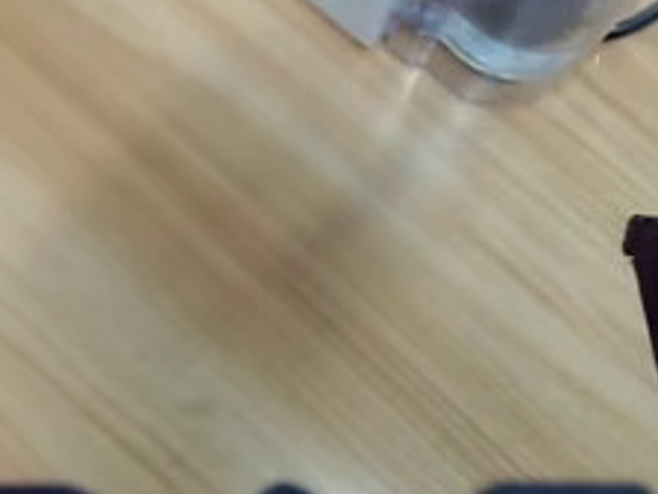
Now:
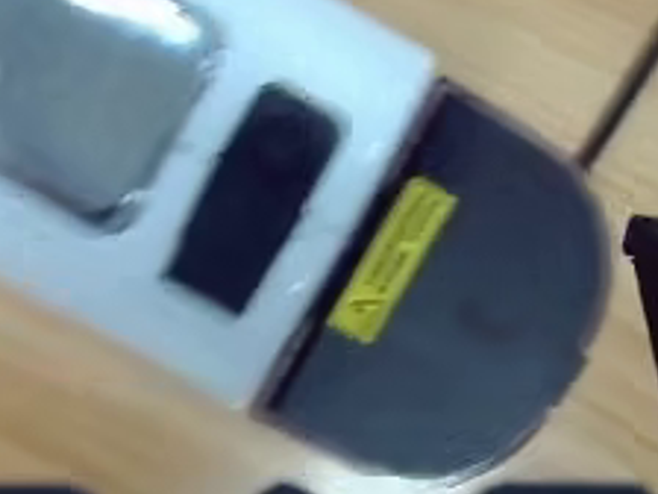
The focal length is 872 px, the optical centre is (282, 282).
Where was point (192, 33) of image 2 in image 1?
out of view
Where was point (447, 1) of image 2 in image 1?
out of view
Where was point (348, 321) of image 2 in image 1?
out of view
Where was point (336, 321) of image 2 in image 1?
out of view
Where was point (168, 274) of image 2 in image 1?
out of view
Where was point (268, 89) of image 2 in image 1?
out of view
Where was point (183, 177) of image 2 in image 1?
out of view
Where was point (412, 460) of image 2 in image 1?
out of view
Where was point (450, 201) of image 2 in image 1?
out of view
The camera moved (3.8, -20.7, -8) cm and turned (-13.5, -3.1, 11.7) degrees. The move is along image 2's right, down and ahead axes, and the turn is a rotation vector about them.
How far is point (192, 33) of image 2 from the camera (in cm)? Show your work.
Match in image 1: out of view, so can't triangulate
Estimated depth ≈ 17.7 cm
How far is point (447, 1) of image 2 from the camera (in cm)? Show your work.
Match in image 1: out of view, so can't triangulate
Estimated depth ≈ 38.9 cm
